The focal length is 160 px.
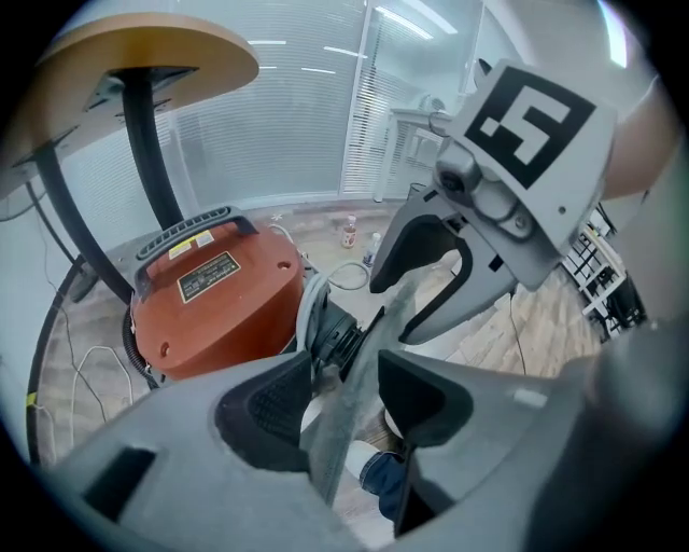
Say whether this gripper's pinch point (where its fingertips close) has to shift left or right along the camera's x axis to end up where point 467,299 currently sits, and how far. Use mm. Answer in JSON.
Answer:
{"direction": "right", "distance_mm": 71}

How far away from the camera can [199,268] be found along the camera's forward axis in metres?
0.13

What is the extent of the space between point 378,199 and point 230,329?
1.50 meters

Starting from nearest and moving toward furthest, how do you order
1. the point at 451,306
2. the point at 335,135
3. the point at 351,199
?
the point at 451,306 → the point at 335,135 → the point at 351,199

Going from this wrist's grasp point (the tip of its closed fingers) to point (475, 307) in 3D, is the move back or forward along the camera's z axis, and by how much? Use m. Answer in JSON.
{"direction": "back", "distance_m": 0.026}

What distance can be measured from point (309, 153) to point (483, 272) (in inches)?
47.91

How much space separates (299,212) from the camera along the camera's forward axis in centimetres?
106.8

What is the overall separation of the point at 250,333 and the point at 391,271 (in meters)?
0.13

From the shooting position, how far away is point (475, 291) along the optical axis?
86mm

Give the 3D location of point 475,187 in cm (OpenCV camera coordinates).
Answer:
(7.7, -5.0, 7.4)

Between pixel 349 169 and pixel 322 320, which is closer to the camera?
pixel 322 320

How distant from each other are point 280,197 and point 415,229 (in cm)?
120.9

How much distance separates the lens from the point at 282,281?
13.2 cm

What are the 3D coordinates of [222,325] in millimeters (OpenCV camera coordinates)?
(-86, 37, 96)

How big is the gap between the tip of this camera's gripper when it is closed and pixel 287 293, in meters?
0.07

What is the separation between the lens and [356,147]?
1.01m

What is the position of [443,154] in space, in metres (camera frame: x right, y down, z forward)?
(0.060, -0.072, 0.078)

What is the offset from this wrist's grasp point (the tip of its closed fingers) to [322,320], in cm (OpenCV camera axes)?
(-3.0, -0.4, 4.9)

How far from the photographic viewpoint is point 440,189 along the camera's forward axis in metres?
0.10

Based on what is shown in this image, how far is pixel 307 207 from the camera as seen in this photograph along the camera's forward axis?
3.708 feet

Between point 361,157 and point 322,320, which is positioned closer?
point 322,320

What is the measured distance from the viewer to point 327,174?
1106 millimetres

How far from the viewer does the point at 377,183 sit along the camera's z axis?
1.31 m

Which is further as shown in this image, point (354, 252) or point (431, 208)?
point (354, 252)

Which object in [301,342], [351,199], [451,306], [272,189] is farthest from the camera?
[351,199]

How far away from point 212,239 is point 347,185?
49.90 inches

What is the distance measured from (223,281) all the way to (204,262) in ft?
0.15
